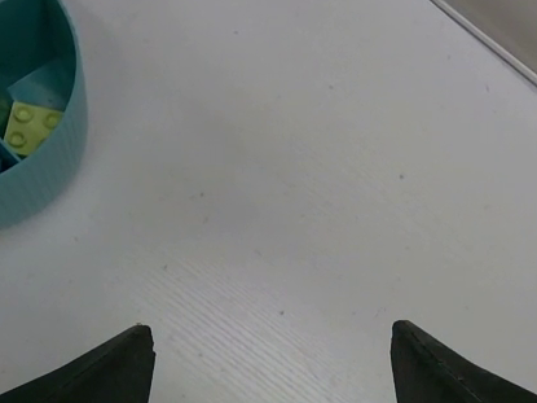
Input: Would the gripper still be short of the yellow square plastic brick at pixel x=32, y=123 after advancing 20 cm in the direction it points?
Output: No
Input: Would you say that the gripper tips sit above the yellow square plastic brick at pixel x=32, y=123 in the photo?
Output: No.
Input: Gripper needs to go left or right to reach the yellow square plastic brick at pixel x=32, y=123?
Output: Looks like left.
